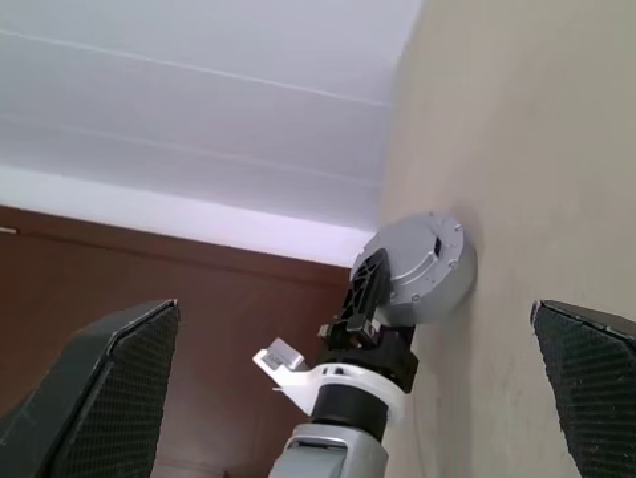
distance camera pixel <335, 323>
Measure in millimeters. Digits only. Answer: 336
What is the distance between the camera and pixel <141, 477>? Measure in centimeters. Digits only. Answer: 8.0
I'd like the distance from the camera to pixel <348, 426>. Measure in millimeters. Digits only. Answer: 295
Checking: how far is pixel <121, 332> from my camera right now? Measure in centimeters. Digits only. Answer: 7.6
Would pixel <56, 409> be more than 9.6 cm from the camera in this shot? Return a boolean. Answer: false
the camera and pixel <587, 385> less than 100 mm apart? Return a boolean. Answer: true
